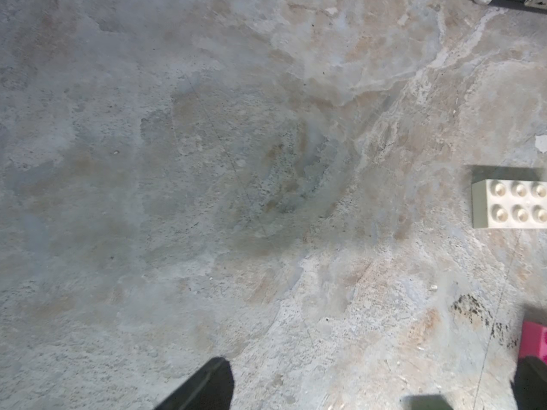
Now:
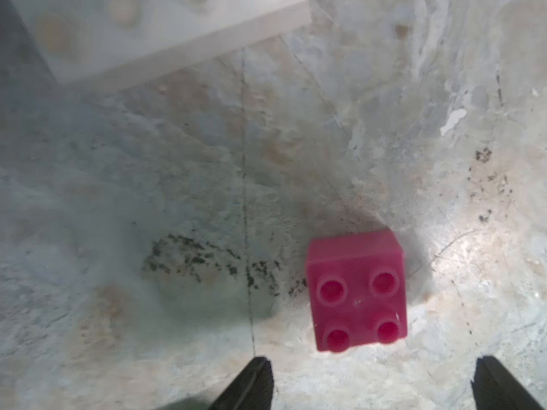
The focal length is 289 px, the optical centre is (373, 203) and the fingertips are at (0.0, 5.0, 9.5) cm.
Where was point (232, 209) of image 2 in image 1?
[496, 292]
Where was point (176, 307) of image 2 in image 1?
[456, 333]
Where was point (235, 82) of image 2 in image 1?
[514, 240]
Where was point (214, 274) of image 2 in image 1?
[478, 321]
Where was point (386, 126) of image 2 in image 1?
out of view
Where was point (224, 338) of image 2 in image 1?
[470, 361]
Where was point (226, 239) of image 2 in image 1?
[490, 305]
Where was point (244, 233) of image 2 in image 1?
[498, 306]
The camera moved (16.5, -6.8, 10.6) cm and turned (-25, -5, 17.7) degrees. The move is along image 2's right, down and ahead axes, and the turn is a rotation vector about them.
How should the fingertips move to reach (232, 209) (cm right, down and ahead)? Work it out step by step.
Match in image 1: (496, 292)
Lens distortion: small
Without the rotation = (496, 292) rotated by (25, 5, -17.7) degrees = (528, 119)
Disparity in x = 528 - 232 = 296 px
Pixels from centre = 528 - 373 = 155 px
Depth = (focal length * move right - pixels from centre * move ahead) / disparity = (289 * 16.5 - 155 * 10.6) / 296 = (4768.5 - 1643) / 296 = 3125.5 / 296 = 10.6 cm
Right of the camera = (x - centre x) * depth / focal length = (232 - 373) * 10.6 / 289 = -5.2 cm
Down from the camera = (y - centre y) * depth / focal length = (209 - 203) * 10.6 / 289 = 0.2 cm
Offset = (right, down, depth) - fingertips = (-5.2, 0.2, 10.6) - (0.0, 5.0, 9.5) = (-5.2, -4.8, 1.1) cm
Would closing now pinch that exact spot? no
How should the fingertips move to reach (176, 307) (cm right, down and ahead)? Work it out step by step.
Match in image 1: (456, 333)
Lens distortion: small
Without the rotation = (456, 333) rotated by (25, 5, -17.7) degrees = (492, 170)
Disparity in x = 492 - 176 = 316 px
Pixels from centre = 492 - 373 = 119 px
Depth = (focal length * move right - pixels from centre * move ahead) / disparity = (289 * 16.5 - 119 * 10.6) / 316 = (4768.5 - 1261.4) / 316 = 3507.1 / 316 = 11.1 cm
Right of the camera ~ -7.5 cm
Down from the camera ~ 3.7 cm
Offset = (right, down, depth) - fingertips = (-7.5, 3.7, 11.1) - (0.0, 5.0, 9.5) = (-7.5, -1.3, 1.6) cm
Would closing now pinch that exact spot? no
